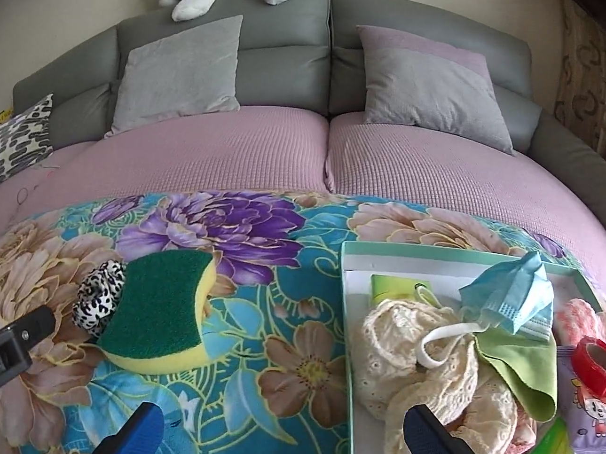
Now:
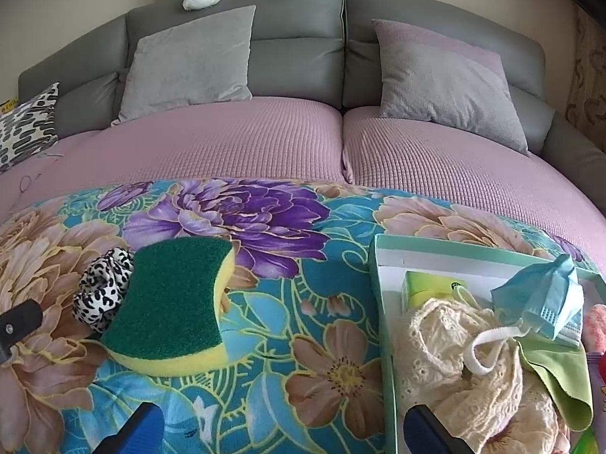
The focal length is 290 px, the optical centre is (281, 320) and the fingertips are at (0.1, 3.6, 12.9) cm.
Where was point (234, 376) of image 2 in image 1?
[214, 373]
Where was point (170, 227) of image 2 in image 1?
[160, 240]
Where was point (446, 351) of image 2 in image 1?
[398, 346]
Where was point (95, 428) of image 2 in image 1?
[93, 422]
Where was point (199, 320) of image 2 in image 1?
[182, 324]
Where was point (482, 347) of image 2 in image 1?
[437, 342]
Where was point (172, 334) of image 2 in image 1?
[158, 336]
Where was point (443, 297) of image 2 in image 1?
[403, 297]
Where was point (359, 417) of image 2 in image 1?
[325, 408]
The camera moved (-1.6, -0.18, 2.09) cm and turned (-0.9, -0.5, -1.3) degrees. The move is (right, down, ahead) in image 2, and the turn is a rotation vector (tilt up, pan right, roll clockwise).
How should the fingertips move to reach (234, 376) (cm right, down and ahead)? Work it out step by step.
In image 1: (214, 373)
Lens distortion: too large to triangulate
Depth by eye ≈ 16.6 cm
Right of the camera = (x - centre x) × depth / focal length = (234 - 281) × 16.6 / 290 = -2.7 cm
Down from the camera = (y - centre y) × depth / focal length = (376 - 320) × 16.6 / 290 = 3.2 cm
Offset = (right, down, depth) - fingertips = (-2.7, 3.2, 16.6) - (0.1, 3.6, 12.9) = (-2.8, -0.4, 3.7) cm
Would closing now pinch that exact spot? no
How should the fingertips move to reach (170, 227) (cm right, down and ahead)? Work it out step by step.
In image 1: (160, 240)
Lens distortion: too large to triangulate
Depth by eye ≈ 25.1 cm
Right of the camera ≈ -10.5 cm
Down from the camera ≈ -8.8 cm
Offset = (right, down, depth) - fingertips = (-10.5, -8.8, 25.1) - (0.1, 3.6, 12.9) = (-10.6, -12.4, 12.2) cm
Would closing now pinch that exact spot? no
